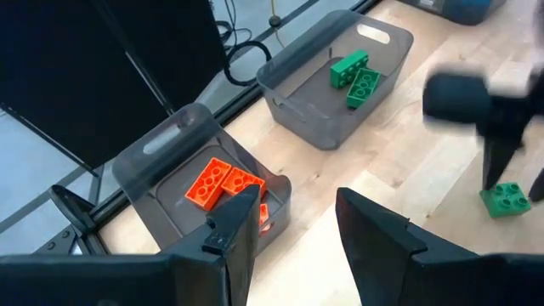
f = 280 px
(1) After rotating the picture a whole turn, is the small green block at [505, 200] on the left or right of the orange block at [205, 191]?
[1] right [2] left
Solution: [1]
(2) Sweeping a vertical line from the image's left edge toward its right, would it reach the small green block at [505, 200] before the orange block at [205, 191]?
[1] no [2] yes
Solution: [1]
